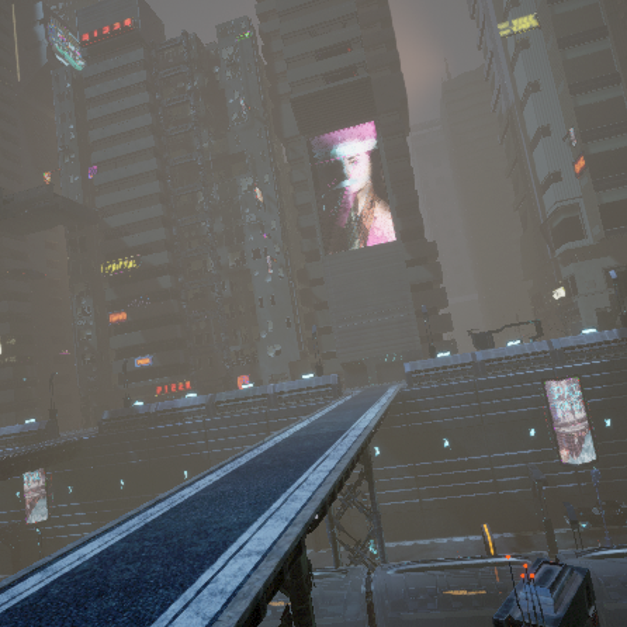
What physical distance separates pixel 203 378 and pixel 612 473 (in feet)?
139

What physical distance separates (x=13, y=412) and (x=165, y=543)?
64415mm

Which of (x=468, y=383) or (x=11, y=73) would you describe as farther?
(x=11, y=73)

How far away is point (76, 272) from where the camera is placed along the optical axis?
59.6 meters

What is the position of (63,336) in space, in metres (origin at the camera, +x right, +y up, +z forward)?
(-38.78, -3.58, 71.47)

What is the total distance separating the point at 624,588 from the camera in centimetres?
1922

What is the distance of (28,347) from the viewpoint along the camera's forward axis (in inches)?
2530

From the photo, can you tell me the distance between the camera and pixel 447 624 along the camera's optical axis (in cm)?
2146

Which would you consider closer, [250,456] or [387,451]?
[250,456]

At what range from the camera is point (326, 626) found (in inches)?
879

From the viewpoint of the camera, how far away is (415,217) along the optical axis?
52.3 m

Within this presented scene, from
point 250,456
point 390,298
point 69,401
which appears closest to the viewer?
point 250,456

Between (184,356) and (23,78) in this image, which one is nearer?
(184,356)

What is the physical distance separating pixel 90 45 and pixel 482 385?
64333mm

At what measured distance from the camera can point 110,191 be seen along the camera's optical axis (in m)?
57.8

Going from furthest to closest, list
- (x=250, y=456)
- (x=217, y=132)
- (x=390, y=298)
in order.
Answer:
(x=217, y=132) > (x=390, y=298) > (x=250, y=456)

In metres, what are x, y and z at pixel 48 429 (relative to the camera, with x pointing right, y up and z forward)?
(-26.94, -11.81, 46.90)

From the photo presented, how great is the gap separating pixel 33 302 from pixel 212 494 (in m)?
66.9

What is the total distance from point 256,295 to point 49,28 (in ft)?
186

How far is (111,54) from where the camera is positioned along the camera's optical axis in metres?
59.6

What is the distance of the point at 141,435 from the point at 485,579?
31144 millimetres

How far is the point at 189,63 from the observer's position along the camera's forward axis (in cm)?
5724

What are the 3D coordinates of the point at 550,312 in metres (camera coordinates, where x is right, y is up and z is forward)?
(35.09, 0.12, 65.39)
